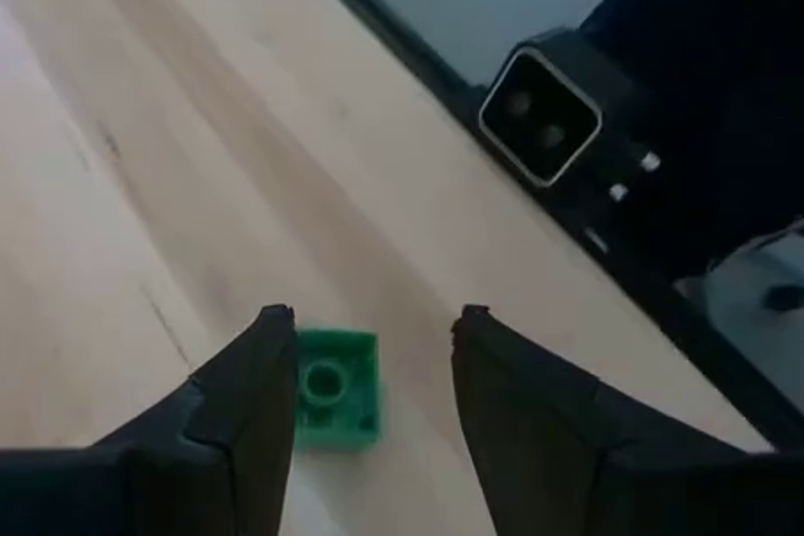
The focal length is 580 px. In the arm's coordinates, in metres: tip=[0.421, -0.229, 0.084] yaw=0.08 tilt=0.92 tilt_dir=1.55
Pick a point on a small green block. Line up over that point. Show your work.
Small green block: at (334, 386)
Spot straight below the gripper: (328, 421)
Gap right in the image ≈ 0.002 m
Gap up in the image ≈ 0.011 m
Image right, in the arm's axes = (cos(yaw), sin(yaw)) = (cos(0.08), sin(0.08)) = (0.997, 0.080)
Image up, in the arm's axes = (-sin(yaw), cos(yaw)) = (-0.080, 0.997)
Move = gap right · image right + gap up · image up = 0.002 · (0.997, 0.080) + 0.011 · (-0.080, 0.997) = (0.001, 0.011) m
Target = tip + move = (0.421, -0.229) + (0.001, 0.011) = (0.422, -0.218) m
Length of the move = √(0.001² + 0.011²) = 0.011 m
Lined up to begin with (within 0.02 m)? 0.011 < 0.02, so yes
